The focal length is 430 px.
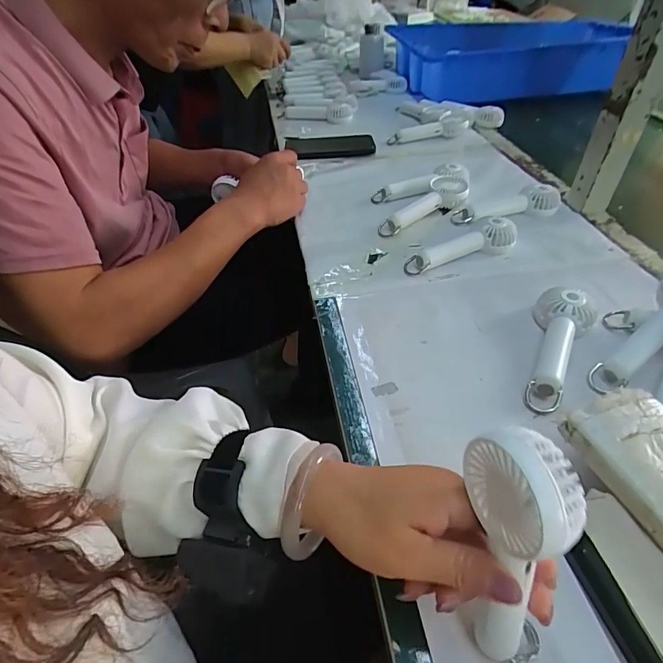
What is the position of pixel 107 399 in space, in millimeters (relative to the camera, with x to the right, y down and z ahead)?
(-167, 51, 324)

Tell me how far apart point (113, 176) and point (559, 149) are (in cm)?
88.9

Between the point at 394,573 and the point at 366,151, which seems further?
the point at 366,151

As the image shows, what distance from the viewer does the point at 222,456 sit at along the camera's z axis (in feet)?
0.95

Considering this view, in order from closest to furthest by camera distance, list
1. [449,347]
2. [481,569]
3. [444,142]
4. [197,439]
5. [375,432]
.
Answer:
[481,569] < [197,439] < [375,432] < [449,347] < [444,142]

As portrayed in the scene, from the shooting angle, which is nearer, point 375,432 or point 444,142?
point 375,432

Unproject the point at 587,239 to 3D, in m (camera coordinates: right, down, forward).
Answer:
(0.346, -0.125, 0.587)

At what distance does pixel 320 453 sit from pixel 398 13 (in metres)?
2.25

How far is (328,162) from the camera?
774 mm

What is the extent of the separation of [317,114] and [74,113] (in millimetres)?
559

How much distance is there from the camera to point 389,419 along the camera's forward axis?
1.255ft

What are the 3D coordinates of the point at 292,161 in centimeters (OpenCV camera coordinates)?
(-5.4, -23.9, 61.0)

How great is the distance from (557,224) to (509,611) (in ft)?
1.72

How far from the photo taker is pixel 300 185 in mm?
613

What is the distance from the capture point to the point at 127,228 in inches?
24.44

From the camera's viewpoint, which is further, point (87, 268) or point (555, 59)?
point (555, 59)

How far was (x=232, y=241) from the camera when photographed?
1.801ft

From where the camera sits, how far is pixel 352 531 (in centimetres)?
23.8

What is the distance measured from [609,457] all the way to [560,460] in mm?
109

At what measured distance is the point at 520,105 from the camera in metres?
0.95

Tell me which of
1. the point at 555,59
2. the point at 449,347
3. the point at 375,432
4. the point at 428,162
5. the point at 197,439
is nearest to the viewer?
the point at 197,439

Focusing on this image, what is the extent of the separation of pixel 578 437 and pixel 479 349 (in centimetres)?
14.7

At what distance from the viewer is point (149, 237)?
2.336 ft
